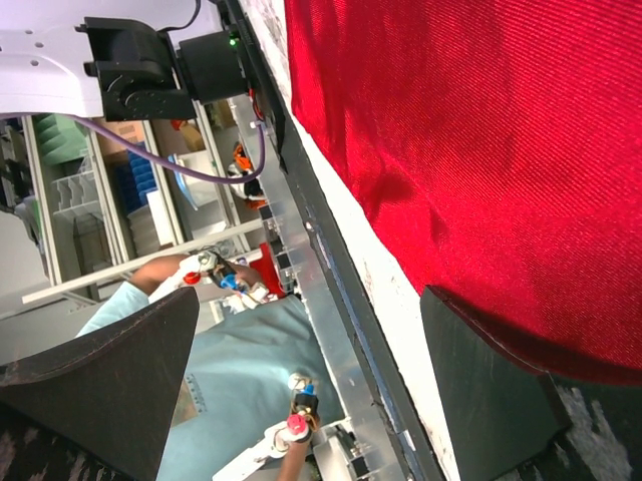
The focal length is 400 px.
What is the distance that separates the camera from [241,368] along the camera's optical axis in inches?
39.93

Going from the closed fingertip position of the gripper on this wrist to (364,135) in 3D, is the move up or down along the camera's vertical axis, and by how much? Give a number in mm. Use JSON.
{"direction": "up", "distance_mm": 64}

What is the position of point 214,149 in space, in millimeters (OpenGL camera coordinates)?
(-629, 533, -2255)

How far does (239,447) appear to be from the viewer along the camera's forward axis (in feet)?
3.025

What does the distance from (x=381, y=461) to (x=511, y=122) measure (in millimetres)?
541

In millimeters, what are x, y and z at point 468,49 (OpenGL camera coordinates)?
(31, 42, -84)

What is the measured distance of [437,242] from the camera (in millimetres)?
130

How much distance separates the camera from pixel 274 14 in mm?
254

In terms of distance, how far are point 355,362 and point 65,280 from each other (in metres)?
2.075

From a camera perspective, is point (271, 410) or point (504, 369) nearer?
point (504, 369)

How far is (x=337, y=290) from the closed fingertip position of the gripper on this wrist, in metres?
0.222

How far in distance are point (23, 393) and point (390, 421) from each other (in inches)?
12.40

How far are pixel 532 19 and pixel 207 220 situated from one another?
2231 mm

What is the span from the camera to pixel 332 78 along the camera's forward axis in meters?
0.172

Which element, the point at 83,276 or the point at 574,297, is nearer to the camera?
the point at 574,297

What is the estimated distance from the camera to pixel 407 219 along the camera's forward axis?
5.79 inches

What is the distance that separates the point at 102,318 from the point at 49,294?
133.1 centimetres

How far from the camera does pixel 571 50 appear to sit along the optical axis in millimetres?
62

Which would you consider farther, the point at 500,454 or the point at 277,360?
the point at 277,360

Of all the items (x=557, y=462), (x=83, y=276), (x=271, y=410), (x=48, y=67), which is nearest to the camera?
(x=557, y=462)

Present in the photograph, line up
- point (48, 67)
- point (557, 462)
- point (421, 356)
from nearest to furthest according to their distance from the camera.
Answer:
point (557, 462), point (421, 356), point (48, 67)

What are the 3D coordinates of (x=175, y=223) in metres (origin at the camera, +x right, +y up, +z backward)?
(-0.790, 0.099, -2.088)

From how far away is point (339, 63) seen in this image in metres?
0.157

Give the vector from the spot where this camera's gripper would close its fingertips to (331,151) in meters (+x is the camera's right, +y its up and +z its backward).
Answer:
(0.010, 0.068, -0.061)

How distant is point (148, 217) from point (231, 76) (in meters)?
2.003

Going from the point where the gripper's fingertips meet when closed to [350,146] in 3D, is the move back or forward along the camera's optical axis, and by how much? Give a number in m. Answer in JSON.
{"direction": "forward", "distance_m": 0.032}

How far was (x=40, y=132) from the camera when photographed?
7.370 ft
